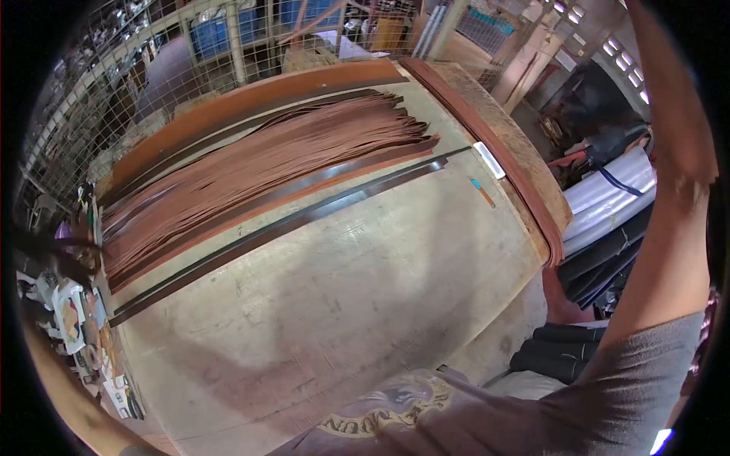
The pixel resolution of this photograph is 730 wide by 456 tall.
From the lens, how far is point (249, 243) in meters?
0.571

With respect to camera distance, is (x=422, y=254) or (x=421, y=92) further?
(x=421, y=92)

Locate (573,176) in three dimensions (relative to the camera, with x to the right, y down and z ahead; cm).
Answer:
(211.5, -62.1, 164.1)

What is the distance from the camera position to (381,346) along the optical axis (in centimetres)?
55.1

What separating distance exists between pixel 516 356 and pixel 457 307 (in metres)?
1.597

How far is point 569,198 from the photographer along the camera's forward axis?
1531 mm

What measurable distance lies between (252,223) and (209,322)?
29.5 cm

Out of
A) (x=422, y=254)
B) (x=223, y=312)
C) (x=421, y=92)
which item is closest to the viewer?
(x=223, y=312)

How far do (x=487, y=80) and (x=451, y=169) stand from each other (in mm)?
1746

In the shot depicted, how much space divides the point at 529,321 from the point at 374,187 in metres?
1.808

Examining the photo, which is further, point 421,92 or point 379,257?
point 421,92

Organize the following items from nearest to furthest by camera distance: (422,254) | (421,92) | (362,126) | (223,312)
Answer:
(223,312), (422,254), (362,126), (421,92)

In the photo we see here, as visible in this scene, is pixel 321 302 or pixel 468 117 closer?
pixel 321 302

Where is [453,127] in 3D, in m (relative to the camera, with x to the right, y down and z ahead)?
(0.363, -0.465, 0.872)

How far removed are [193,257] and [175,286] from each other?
105mm

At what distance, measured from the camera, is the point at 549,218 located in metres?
0.866

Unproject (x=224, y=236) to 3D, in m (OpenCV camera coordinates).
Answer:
(-0.391, 0.000, 0.552)

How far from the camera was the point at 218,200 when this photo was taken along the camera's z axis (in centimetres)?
54.6

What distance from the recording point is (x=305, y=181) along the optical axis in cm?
64.4

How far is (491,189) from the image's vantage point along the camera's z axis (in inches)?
31.67

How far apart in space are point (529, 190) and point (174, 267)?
1.411m

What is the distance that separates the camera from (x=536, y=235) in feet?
2.644

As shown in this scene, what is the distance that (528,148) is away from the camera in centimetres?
101.0
